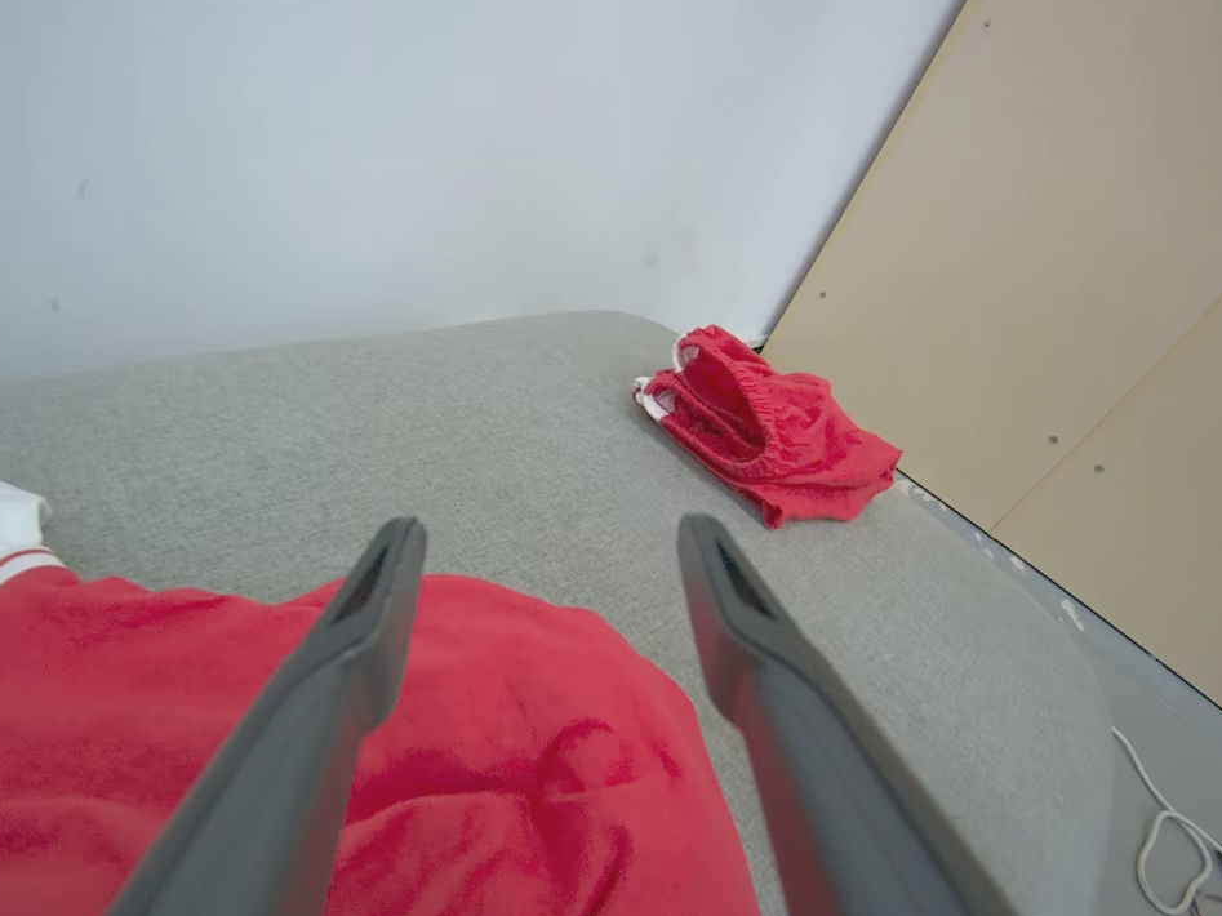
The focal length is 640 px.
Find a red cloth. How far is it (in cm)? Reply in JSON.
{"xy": [758, 421], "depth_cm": 35.9}
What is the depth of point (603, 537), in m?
0.306
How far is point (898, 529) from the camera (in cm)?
40.9
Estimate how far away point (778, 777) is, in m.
0.066
